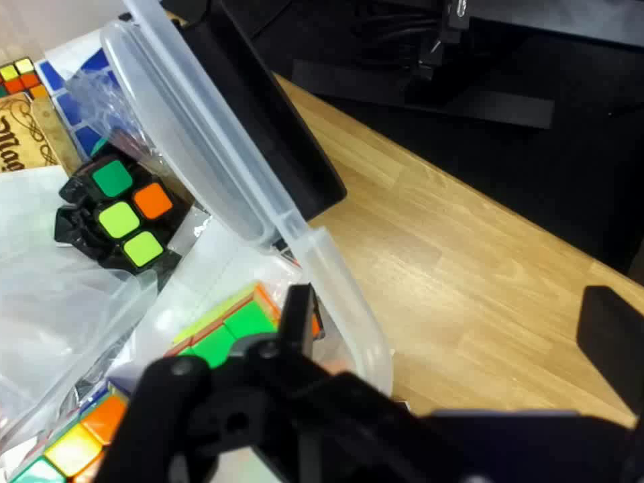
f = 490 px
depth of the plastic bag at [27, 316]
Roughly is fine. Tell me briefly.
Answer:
I'd say 12 inches.
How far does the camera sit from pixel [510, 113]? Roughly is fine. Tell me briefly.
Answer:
Depth: 45 inches.
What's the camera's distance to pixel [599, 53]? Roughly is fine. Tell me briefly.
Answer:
Looks like 46 inches.
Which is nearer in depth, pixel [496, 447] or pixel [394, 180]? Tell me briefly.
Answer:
Pixel [496, 447] is nearer.
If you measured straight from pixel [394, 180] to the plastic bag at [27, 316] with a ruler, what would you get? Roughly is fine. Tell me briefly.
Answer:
Roughly 12 inches in a straight line.
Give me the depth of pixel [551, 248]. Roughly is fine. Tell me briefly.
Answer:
About 19 inches.
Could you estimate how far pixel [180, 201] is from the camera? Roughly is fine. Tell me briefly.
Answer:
Somewhere near 11 inches.
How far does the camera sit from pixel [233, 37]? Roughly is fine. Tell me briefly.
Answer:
Depth: 9 inches.
